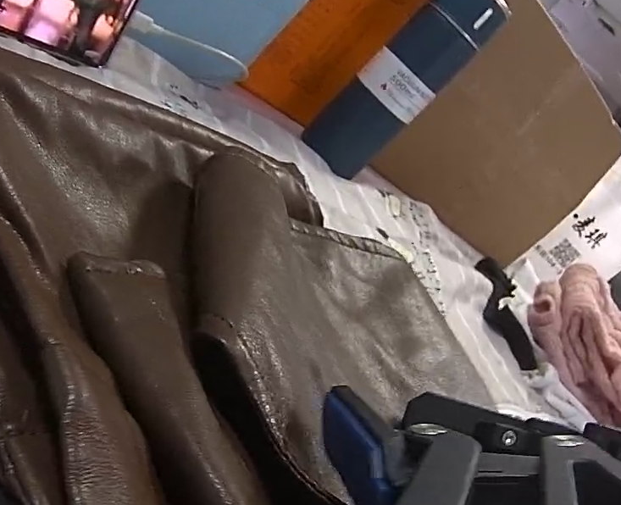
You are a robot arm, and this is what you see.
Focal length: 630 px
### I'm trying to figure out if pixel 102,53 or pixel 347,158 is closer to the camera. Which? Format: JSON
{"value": "pixel 102,53"}

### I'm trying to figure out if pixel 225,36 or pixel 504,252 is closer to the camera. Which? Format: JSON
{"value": "pixel 225,36"}

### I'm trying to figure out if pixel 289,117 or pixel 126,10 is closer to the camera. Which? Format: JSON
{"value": "pixel 126,10"}

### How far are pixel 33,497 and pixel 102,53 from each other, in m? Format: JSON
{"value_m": 0.293}

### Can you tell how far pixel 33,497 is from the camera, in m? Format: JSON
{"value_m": 0.080}

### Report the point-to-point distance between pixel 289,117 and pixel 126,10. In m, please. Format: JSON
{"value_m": 0.296}

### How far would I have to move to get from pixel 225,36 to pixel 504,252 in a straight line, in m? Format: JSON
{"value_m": 0.626}

